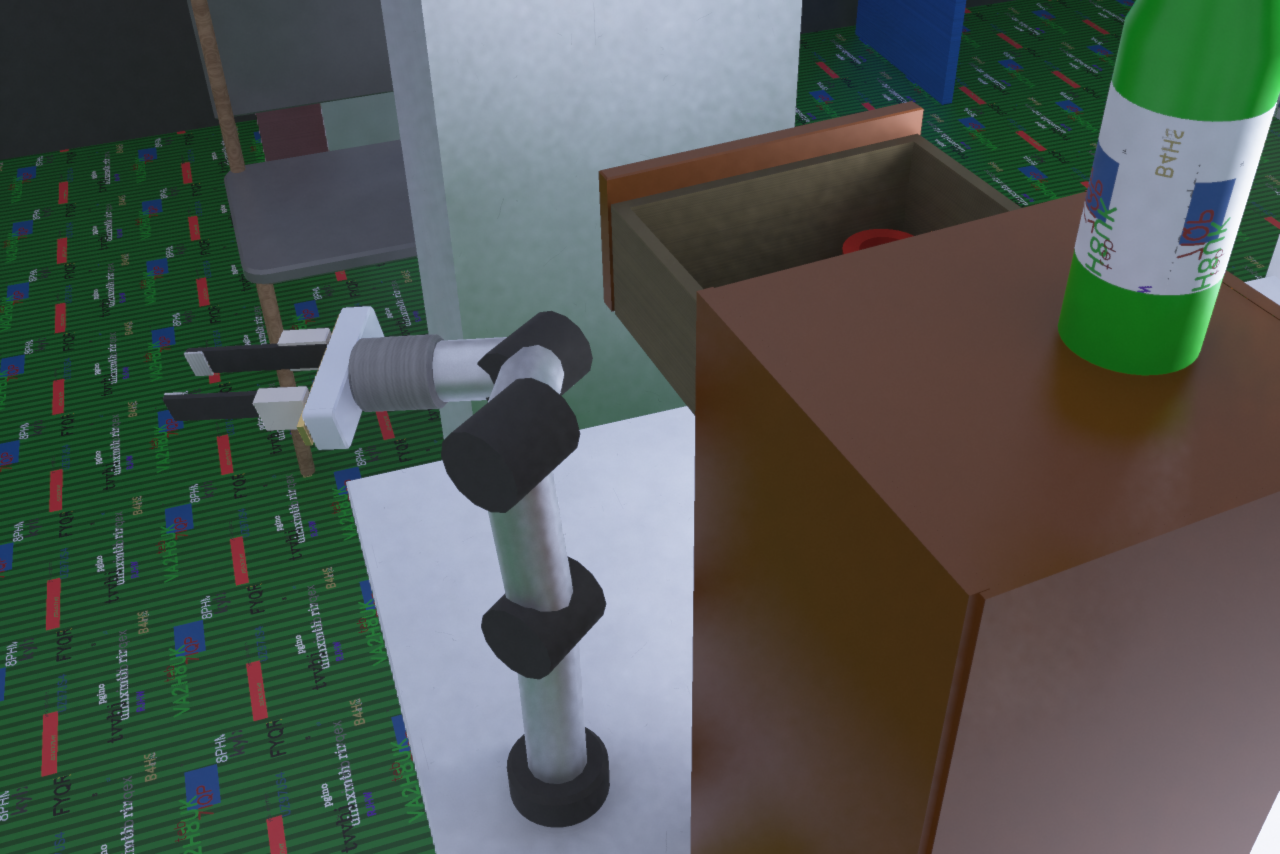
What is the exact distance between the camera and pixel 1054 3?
4.33 meters

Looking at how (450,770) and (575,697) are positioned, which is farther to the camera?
(450,770)

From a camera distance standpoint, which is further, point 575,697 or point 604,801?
point 604,801

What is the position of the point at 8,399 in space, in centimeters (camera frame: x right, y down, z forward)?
(-131.6, -5.7, 270.6)

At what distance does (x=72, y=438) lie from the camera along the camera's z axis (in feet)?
8.53

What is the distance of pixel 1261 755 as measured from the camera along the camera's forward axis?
628 millimetres

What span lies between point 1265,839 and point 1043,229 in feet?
1.86

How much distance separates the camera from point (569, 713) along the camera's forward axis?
3.001ft

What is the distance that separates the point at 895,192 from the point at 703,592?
0.911 ft

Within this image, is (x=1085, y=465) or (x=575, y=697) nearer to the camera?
(x=1085, y=465)

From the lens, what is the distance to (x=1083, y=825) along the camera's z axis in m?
0.59

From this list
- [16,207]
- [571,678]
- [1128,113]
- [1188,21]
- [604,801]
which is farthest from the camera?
[16,207]

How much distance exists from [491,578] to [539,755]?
0.859ft

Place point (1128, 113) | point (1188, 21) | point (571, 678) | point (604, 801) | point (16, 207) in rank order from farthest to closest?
1. point (16, 207)
2. point (604, 801)
3. point (571, 678)
4. point (1128, 113)
5. point (1188, 21)

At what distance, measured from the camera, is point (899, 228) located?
815 mm

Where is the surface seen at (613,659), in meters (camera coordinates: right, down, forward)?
(-0.022, 0.196, 1.097)

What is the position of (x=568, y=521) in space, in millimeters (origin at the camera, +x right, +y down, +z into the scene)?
(-68, 90, 1232)

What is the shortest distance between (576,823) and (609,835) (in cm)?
2.6

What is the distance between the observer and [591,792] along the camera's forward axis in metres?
0.96

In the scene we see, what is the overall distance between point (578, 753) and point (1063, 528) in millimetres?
553

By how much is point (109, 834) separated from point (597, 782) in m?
1.22

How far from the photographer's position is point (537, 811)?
0.96 m

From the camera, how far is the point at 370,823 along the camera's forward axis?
6.184 ft
